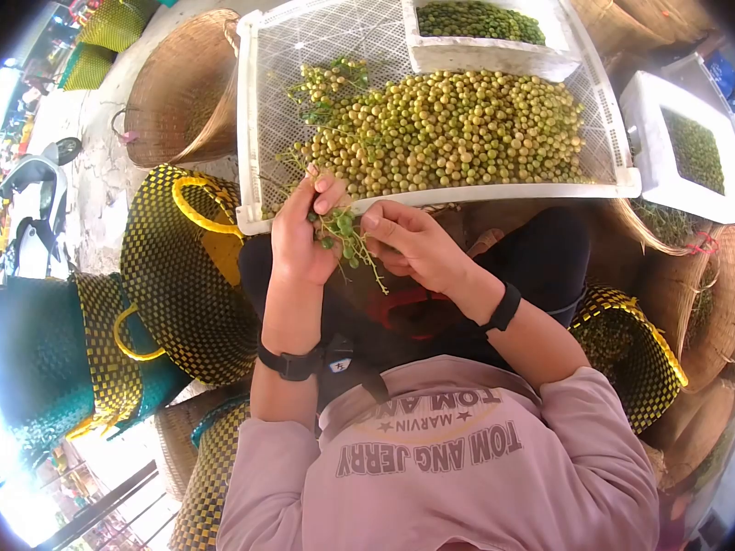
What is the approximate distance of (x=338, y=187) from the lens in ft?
0.90

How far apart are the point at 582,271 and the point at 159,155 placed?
4.358ft

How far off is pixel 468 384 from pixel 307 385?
204 millimetres

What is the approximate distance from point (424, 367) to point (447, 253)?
17.6 centimetres

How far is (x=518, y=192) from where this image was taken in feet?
1.38

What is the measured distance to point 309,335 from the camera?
0.30 metres

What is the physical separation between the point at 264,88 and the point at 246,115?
0.09 m

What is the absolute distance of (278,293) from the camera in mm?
278

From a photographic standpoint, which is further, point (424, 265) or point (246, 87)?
point (246, 87)

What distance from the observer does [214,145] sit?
0.73 m

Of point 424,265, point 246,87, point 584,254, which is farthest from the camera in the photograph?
point 246,87

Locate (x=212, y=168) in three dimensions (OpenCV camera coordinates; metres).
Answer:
(-0.720, -0.502, 1.098)

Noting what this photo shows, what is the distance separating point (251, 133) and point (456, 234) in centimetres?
67.2

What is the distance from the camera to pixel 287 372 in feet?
0.99

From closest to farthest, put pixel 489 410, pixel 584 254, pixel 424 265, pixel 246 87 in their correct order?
pixel 489 410
pixel 424 265
pixel 584 254
pixel 246 87

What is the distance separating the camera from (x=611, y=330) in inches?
30.46

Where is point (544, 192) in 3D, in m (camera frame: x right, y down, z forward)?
(0.309, -0.150, 0.411)

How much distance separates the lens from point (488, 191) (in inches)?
16.94

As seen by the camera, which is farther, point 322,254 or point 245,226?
point 245,226

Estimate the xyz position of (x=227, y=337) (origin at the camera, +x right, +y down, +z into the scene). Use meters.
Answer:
(-0.533, 0.230, 0.960)

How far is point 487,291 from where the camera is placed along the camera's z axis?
0.28 m

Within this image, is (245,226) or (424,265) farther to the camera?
(245,226)

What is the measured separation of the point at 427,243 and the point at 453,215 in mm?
636
